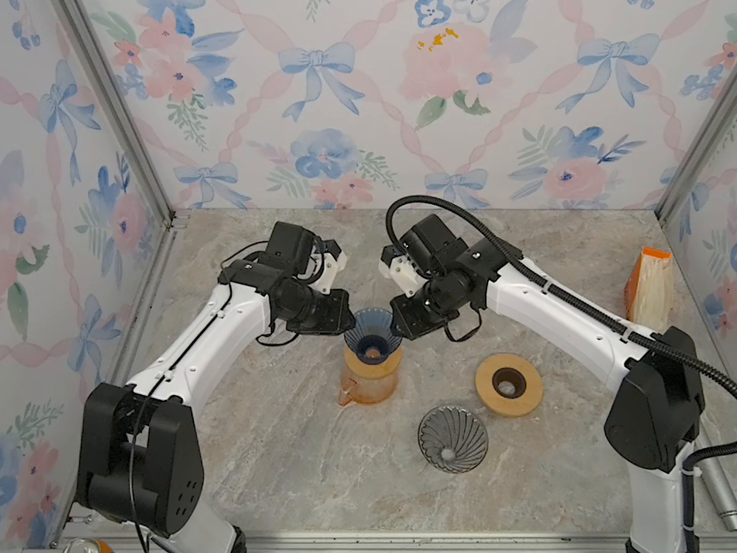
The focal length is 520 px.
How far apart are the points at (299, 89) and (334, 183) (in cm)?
24.9
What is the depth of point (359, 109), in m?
1.065
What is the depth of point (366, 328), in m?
0.873
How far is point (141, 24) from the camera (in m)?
0.917
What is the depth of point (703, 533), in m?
0.806
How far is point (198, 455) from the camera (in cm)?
47.6
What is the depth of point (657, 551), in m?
0.629
